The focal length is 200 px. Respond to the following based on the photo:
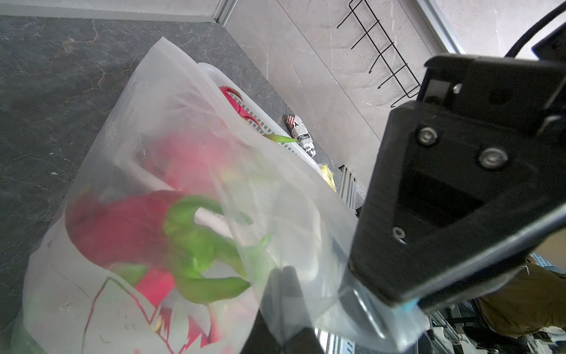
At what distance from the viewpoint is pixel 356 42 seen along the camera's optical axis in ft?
2.17

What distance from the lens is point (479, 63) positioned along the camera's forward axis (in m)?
0.08

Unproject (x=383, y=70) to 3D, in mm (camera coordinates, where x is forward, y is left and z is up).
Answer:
(671, -343, 312)

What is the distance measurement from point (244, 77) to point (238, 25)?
10.47 inches

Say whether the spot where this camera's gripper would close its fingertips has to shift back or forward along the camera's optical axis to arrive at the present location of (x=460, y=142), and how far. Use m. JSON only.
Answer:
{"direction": "back", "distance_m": 0.022}

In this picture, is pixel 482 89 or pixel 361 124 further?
pixel 361 124

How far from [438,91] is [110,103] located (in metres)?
0.44

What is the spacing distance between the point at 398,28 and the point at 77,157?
816mm

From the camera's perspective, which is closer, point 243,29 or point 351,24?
point 351,24

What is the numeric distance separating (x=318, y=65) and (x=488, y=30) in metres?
0.48

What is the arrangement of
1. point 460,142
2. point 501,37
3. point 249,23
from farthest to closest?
point 249,23, point 501,37, point 460,142

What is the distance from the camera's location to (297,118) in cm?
71.5

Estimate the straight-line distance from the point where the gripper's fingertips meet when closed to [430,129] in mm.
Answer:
90

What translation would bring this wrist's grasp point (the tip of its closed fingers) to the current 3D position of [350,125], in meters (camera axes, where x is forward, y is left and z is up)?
(0.711, -0.277, 0.217)

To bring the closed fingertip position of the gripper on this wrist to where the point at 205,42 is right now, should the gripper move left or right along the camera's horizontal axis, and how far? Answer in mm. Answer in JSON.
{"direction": "left", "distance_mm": 229}

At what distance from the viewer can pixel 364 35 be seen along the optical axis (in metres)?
0.64

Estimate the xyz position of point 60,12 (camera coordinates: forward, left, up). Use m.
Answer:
(0.347, 0.391, 0.258)

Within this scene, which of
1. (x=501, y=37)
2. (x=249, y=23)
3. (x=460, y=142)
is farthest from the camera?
(x=249, y=23)

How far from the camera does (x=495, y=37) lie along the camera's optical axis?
1.782ft

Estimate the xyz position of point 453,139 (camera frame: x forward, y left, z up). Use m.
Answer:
(0.074, -0.064, 0.010)

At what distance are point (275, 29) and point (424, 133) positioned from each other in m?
0.81

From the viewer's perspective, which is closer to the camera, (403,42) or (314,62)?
(403,42)

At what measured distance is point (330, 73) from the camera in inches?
29.15

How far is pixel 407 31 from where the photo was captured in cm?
60.1

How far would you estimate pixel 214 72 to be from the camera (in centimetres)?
37.8

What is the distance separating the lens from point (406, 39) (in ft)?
2.00

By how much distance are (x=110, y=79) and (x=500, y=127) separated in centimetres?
49.3
